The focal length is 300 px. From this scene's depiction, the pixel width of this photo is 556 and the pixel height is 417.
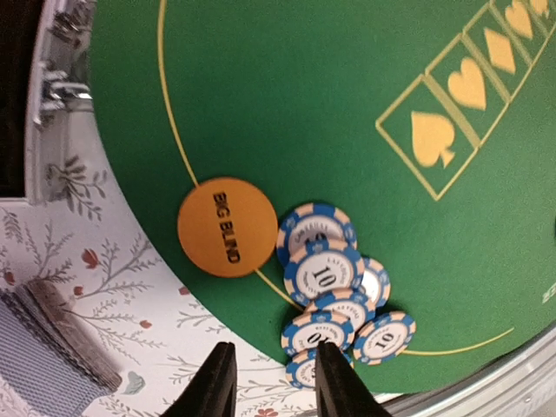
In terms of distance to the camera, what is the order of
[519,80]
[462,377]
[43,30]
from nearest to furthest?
[43,30] → [519,80] → [462,377]

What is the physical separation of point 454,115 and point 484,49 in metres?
0.056

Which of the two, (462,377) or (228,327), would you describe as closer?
(228,327)

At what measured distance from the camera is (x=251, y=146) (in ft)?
0.455

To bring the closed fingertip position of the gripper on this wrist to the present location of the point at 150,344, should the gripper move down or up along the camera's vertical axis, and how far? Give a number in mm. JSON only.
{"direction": "down", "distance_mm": 32}

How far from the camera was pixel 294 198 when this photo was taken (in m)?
0.143

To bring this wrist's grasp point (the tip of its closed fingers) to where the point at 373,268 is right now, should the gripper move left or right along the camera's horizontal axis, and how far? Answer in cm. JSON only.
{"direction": "right", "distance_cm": 5.1}

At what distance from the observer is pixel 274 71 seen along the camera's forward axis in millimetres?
135

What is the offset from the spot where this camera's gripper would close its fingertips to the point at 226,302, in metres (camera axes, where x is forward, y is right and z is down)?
(0.055, -0.026, 0.000)

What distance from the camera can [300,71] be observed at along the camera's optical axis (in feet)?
0.443

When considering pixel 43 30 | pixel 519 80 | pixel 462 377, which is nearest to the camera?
pixel 43 30

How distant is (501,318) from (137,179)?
255 millimetres

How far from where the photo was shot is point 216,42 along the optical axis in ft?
0.428

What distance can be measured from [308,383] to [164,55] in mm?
198

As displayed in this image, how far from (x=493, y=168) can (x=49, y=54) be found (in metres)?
0.253

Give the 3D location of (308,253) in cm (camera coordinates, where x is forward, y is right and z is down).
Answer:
(13.5, 1.5, 2.2)

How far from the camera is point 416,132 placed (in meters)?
0.142

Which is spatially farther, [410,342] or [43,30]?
[410,342]

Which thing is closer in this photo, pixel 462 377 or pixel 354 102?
pixel 354 102

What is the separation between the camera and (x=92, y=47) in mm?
120

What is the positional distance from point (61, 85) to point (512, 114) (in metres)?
0.261

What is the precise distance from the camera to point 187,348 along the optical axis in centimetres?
15.5

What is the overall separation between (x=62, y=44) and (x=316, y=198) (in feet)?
0.505

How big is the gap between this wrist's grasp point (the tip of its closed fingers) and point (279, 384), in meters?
0.090

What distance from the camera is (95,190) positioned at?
0.140 metres

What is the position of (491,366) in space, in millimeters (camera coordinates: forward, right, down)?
(175, 179, 134)

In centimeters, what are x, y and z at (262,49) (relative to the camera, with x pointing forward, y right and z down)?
(13.3, -0.6, -7.7)
